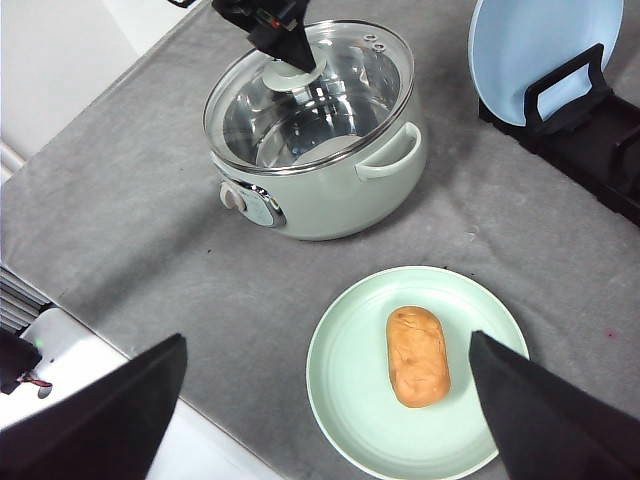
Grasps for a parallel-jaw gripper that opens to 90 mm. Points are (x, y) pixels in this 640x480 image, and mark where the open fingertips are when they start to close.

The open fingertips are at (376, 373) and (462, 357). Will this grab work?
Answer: Yes

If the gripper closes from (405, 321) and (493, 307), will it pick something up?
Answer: No

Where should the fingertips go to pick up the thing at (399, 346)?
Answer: [[379, 361], [459, 357]]

